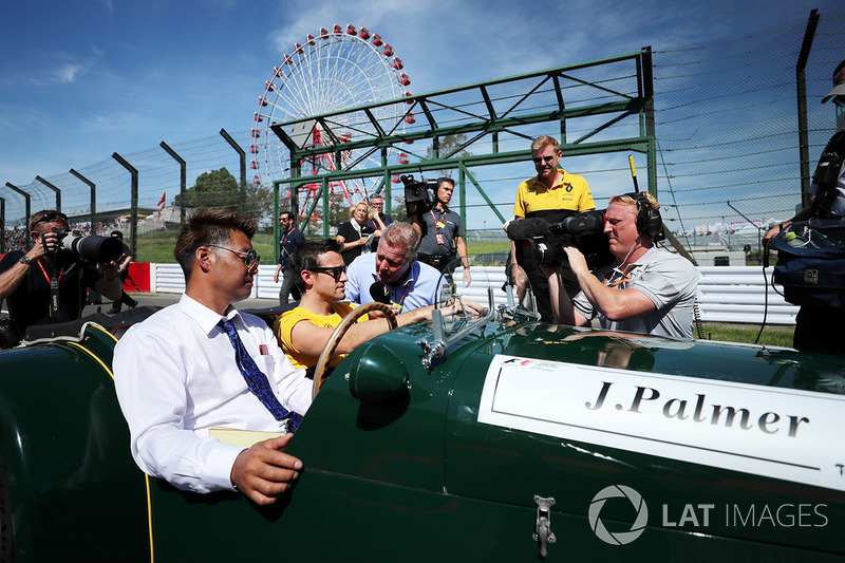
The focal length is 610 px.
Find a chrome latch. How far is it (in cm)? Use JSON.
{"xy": [543, 524], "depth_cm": 125.4}
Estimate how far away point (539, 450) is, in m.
1.276
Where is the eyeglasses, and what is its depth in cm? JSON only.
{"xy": [243, 257], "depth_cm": 197.4}
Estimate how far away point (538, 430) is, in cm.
128.3
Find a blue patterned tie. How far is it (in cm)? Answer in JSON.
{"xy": [258, 379], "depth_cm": 187.9}
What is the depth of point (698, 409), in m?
1.241
